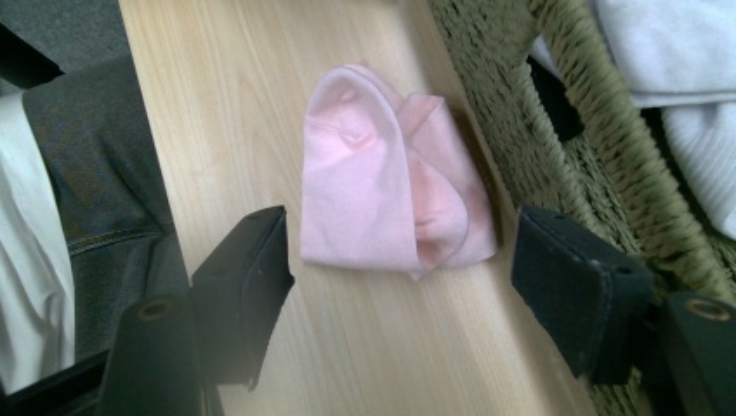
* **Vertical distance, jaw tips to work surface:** 113 mm
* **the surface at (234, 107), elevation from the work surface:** 0 mm
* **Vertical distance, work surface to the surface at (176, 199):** 0 mm
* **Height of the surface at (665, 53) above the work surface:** 39 mm
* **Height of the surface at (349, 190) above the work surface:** 24 mm
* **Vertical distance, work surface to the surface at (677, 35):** 40 mm
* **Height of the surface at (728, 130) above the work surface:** 34 mm
